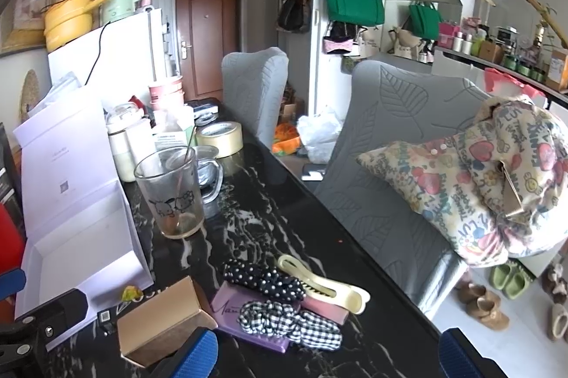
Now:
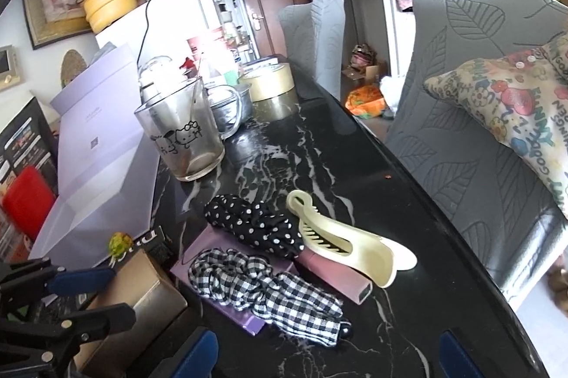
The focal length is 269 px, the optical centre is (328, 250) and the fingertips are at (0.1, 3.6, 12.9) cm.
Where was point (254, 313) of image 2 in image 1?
[290, 337]
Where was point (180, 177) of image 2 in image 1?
[168, 235]
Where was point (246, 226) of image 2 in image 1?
[269, 284]
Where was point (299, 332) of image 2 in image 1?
[318, 344]
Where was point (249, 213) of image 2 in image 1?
[270, 275]
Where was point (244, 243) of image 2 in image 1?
[265, 294]
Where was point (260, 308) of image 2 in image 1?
[296, 333]
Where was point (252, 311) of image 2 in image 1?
[288, 336]
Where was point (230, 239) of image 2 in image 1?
[247, 292]
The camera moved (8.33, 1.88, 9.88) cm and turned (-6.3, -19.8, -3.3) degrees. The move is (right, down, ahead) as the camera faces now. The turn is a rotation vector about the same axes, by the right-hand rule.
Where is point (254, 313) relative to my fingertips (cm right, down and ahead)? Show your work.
Match in image 1: (290, 337)
Lens distortion: small
With the camera's turn undone = (290, 337) rotated by (6.3, 19.8, 3.3) degrees = (380, 306)
Disparity in x = 380 - 254 = 126 px
Pixels from centre = 380 - 328 = 52 px
Depth = (focal length · move right - pixels from centre · move ahead) / disparity = (269 · 8.33 - 52 · 9.88) / 126 = (2240.77 - 513.76) / 126 = 1727.01 / 126 = 13.7 cm
Right of the camera ≈ -3.9 cm
Down from the camera ≈ 3.4 cm
Offset = (right, down, depth) - fingertips = (-3.9, 3.4, 13.7) - (0.1, 3.6, 12.9) = (-4.0, -0.2, 0.8) cm
Would closing now pinch that exact spot? maybe
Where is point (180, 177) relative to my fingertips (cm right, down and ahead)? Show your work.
Match in image 1: (168, 235)
Lens distortion: large, but it has little effect on this depth
With the camera's turn undone = (168, 235) rotated by (6.3, 19.8, 3.3) degrees = (277, 203)
Disparity in x = 277 - 180 = 97 px
Pixels from centre = 277 - 328 = -51 px
Depth = (focal length · move right - pixels from centre · move ahead) / disparity = (269 · 8.33 - (-51) · 9.88) / 97 = (2240.77 - (-503.88)) / 97 = 2744.65 / 97 = 28.3 cm
Right of the camera ≈ -17.9 cm
Down from the camera ≈ -8.8 cm
Offset = (right, down, depth) - fingertips = (-17.9, -8.8, 28.3) - (0.1, 3.6, 12.9) = (-18.0, -12.4, 15.4) cm
Would closing now pinch that exact spot? no
